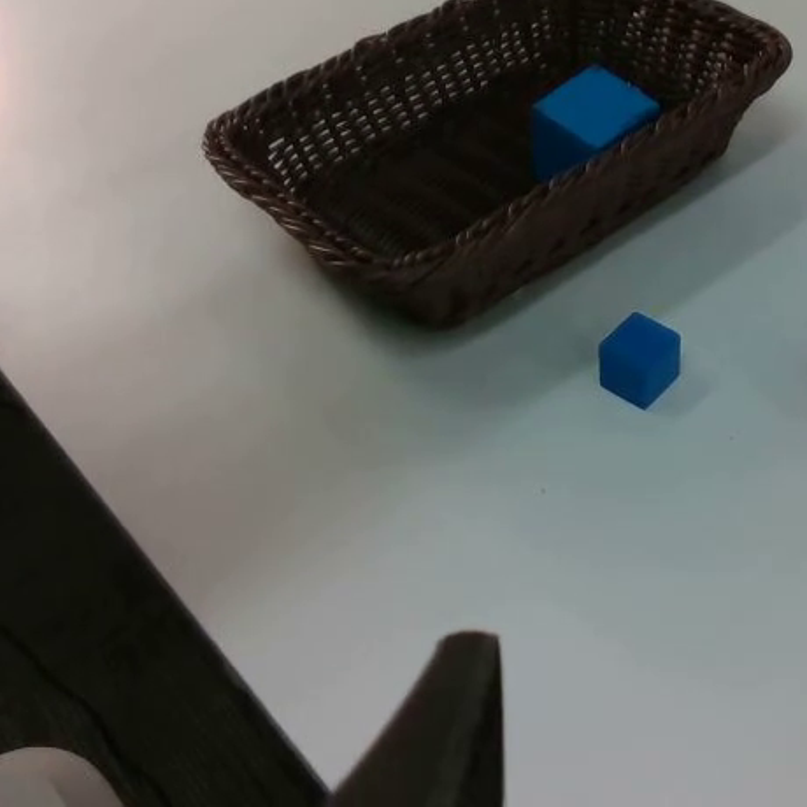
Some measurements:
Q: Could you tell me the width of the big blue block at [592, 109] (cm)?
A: Just about 6.3 cm.
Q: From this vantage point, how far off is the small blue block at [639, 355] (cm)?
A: It's 50.1 cm away.
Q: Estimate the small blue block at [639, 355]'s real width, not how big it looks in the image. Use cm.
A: 4.0 cm, roughly.
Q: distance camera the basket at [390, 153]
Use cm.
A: 64.2 cm, roughly.
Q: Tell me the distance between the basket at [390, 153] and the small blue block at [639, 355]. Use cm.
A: Best guess: 23.5 cm.
